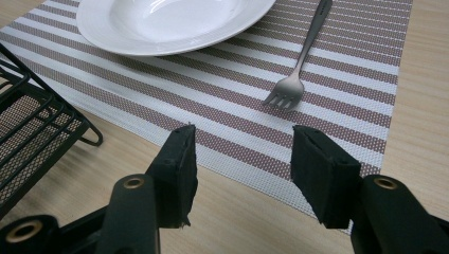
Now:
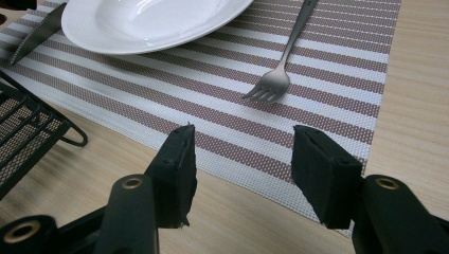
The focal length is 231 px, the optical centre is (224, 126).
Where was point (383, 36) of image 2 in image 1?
[394, 49]
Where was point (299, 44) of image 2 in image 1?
[312, 53]
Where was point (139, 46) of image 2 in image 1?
[157, 48]
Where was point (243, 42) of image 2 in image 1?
[256, 48]
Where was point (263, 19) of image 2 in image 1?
[276, 26]
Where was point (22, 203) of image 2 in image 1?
[38, 201]
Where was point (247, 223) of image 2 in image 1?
[265, 227]
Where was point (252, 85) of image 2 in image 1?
[267, 91]
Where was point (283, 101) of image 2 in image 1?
[298, 108]
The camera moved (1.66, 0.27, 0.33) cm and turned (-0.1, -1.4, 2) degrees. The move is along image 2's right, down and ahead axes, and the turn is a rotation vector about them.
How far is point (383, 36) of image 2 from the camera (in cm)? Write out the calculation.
Match in image 1: (394, 49)
Lens distortion: small
Corrected for the turn = (394, 49) rotated by (0.1, 1.4, -2) degrees = (400, 41)
Disparity in x = 400 − 383 = 17 px
Pixels from centre = 400 − 224 = 176 px
Depth = (focal length × move right − pixels from centre × move ahead) ÷ disparity = (231 × 1.66 − 176 × 0.33) ÷ 17 = (383.46 − 58.08) ÷ 17 = 325.38 ÷ 17 = 19.1 cm
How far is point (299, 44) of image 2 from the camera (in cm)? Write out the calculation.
Match in image 1: (312, 53)
Lens distortion: small
Corrected for the turn = (312, 53) rotated by (0.1, 1.4, -2) degrees = (316, 49)
Disparity in x = 316 − 299 = 17 px
Pixels from centre = 316 − 224 = 92 px
Depth = (focal length × move right − pixels from centre × move ahead) ÷ disparity = (231 × 1.66 − 92 × 0.33) ÷ 17 = (383.46 − 30.36) ÷ 17 = 353.1 ÷ 17 = 20.8 cm
